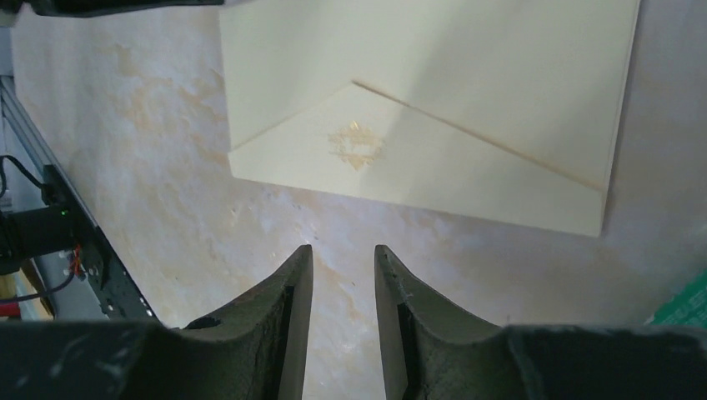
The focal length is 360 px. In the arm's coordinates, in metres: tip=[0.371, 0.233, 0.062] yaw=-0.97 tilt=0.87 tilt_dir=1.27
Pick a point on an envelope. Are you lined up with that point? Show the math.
Envelope: at (430, 104)
Where the gripper would land if lowered vertically: (399, 225)
Gap right in the image ≈ 0.015 m
Gap up in the image ≈ 0.060 m
Image right, in the arm's axes = (cos(yaw), sin(yaw)) = (cos(-0.97), sin(-0.97)) = (0.565, -0.825)
Image up, in the arm's axes = (-sin(yaw), cos(yaw)) = (0.825, 0.565)
Move = gap right · image right + gap up · image up = 0.015 · (0.565, -0.825) + 0.060 · (0.825, 0.565) = (0.058, 0.022) m
Goal = tip + move = (0.371, 0.233) + (0.058, 0.022) = (0.429, 0.255) m
Length of the move = √(0.058² + 0.022²) = 0.062 m
Lined up (within 0.02 m)? 0.062 ≥ 0.02, so no
